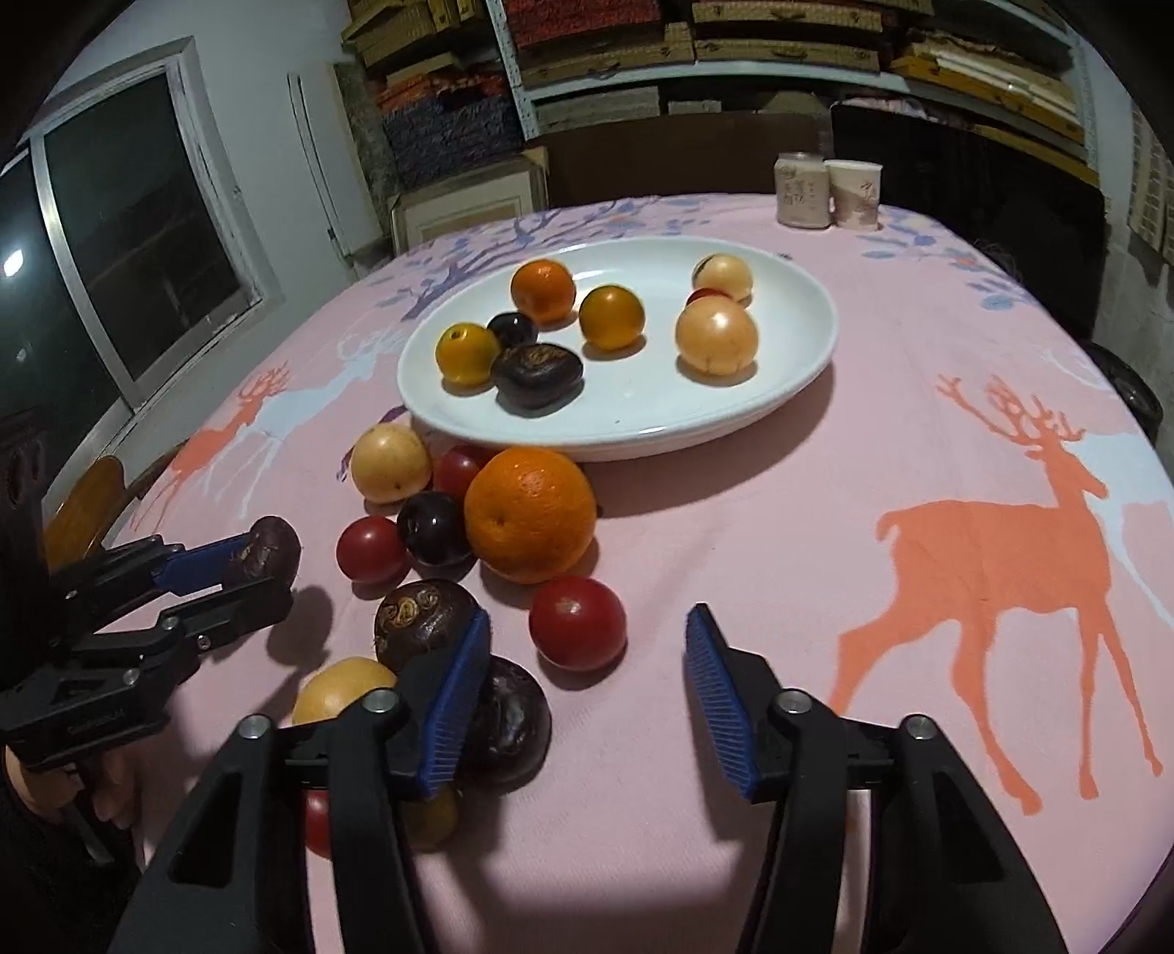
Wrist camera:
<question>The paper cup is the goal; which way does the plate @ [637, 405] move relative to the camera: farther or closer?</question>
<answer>farther</answer>
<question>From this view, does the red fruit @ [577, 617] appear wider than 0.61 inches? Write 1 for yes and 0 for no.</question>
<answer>1</answer>
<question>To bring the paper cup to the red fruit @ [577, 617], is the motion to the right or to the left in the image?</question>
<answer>left</answer>
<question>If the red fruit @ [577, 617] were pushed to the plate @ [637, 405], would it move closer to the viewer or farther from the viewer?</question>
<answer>farther</answer>
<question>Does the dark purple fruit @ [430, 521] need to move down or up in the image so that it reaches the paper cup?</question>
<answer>up</answer>
